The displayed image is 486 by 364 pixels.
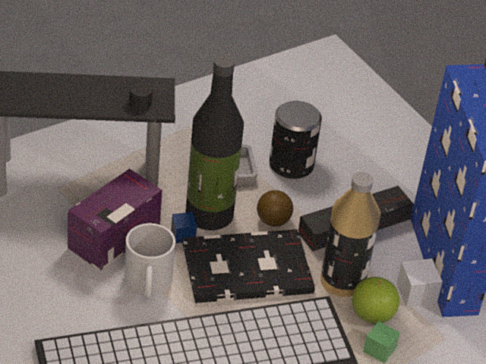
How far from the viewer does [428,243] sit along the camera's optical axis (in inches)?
83.26

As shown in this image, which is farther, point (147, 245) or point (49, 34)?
point (49, 34)

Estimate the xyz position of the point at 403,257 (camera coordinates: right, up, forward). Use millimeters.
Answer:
(246, -116, 2145)

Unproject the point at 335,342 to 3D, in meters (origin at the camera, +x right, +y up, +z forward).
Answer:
(0.131, -0.228, 1.985)

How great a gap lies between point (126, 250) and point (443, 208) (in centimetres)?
46.4

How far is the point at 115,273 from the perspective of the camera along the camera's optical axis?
2070 mm

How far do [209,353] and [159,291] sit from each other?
143mm

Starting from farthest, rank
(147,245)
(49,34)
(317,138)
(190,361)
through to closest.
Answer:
(49,34) → (317,138) → (147,245) → (190,361)

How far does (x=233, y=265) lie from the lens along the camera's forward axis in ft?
6.84

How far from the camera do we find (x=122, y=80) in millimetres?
2133

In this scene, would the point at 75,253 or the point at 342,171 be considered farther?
the point at 342,171

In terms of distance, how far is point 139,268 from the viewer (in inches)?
78.96

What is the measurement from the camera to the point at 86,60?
3.77 m

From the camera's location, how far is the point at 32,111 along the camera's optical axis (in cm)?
206.2

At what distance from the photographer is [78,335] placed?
195.7 centimetres

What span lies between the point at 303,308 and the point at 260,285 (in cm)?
7.4

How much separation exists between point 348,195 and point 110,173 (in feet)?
1.45
